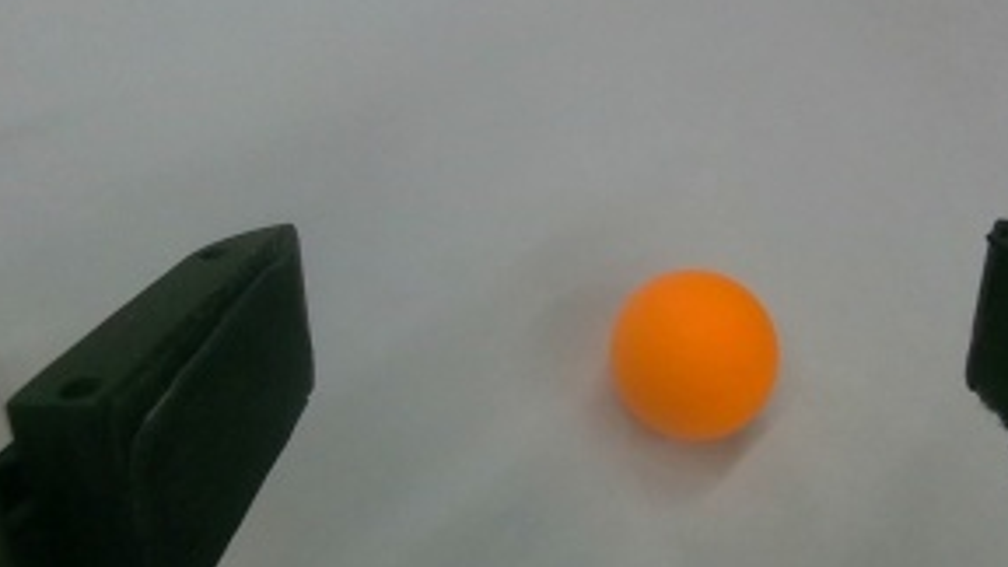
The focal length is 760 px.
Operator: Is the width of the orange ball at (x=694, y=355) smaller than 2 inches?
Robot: Yes
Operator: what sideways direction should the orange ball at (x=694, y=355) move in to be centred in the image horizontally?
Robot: left
